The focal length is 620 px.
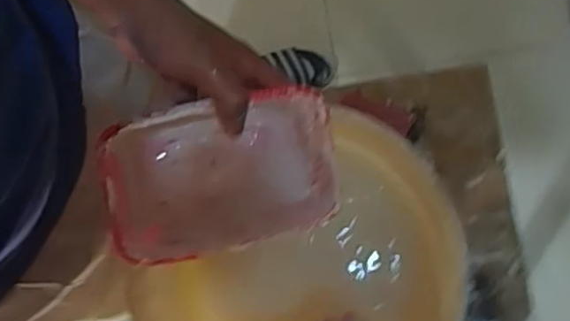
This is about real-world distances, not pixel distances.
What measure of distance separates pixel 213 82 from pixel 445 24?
1106 millimetres

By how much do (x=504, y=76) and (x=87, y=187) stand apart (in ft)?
3.390

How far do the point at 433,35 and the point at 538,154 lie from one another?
1.131ft

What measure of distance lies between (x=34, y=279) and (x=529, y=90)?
1119mm

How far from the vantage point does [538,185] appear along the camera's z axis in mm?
1338

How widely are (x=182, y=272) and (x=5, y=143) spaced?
14.46 inches

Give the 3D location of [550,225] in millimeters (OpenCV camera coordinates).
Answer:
(567, 138, 1337)

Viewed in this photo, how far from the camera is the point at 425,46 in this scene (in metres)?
1.381

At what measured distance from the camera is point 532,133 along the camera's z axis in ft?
4.405

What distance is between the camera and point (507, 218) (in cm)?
90.3

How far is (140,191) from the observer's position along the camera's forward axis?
494 mm

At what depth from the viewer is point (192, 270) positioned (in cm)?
72.1

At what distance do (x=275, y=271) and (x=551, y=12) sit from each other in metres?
0.886

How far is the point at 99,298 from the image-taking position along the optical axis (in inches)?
25.31

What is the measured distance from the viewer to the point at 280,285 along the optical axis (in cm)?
87.9

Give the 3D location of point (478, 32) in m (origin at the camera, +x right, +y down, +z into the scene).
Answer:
(0.431, -0.287, 1.372)

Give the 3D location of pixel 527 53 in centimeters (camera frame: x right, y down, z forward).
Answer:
(52.4, -23.3, 133.4)

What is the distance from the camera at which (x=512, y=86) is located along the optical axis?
134.5 centimetres
